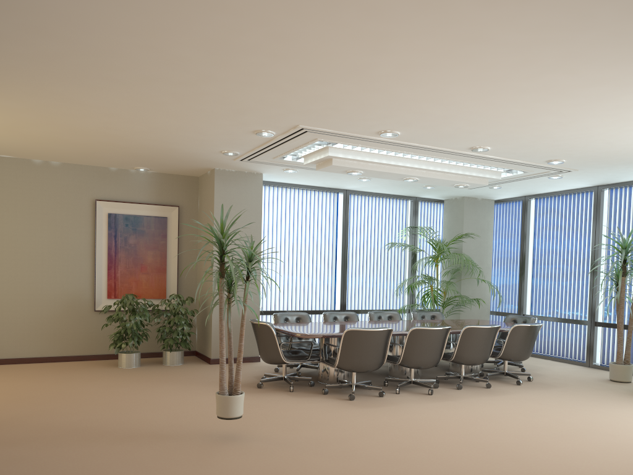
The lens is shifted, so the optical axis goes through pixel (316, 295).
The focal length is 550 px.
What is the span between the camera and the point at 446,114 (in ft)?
17.3

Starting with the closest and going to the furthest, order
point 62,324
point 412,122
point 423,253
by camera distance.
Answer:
point 412,122 → point 62,324 → point 423,253

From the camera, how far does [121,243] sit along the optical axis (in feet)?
28.4

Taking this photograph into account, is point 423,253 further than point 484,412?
Yes

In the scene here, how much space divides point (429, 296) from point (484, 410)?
4886 mm

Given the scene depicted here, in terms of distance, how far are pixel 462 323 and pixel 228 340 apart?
4674 millimetres

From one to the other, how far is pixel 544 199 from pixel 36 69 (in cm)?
875

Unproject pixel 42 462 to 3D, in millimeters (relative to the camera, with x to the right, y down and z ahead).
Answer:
(-2066, 1256, 4107)

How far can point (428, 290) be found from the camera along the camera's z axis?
11340 mm

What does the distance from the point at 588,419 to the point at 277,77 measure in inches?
183

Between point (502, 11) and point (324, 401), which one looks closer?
point (502, 11)

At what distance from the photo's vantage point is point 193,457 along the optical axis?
14.1 ft

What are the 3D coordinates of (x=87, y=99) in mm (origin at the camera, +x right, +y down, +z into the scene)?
(-2140, -1833, 5093)

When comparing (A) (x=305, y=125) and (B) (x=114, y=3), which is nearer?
(B) (x=114, y=3)

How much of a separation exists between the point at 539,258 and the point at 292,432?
23.2 feet

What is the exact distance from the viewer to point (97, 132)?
6357 millimetres

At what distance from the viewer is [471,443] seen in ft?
15.9

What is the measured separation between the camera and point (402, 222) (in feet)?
35.9

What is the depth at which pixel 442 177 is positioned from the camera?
7.79 m

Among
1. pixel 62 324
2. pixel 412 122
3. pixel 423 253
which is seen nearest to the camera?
pixel 412 122

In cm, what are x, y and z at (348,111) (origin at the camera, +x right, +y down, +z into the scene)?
(31, -178, 527)

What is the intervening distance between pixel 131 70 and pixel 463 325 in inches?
228

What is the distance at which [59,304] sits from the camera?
27.4 feet
